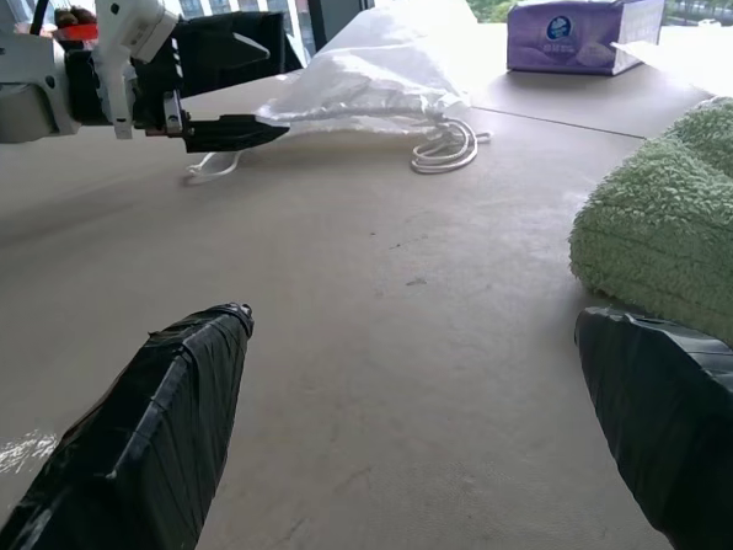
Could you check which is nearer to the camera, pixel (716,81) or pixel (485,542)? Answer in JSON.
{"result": "pixel (485,542)"}
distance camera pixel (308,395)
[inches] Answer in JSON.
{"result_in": 6.4}
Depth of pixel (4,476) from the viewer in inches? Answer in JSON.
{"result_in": 5.9}
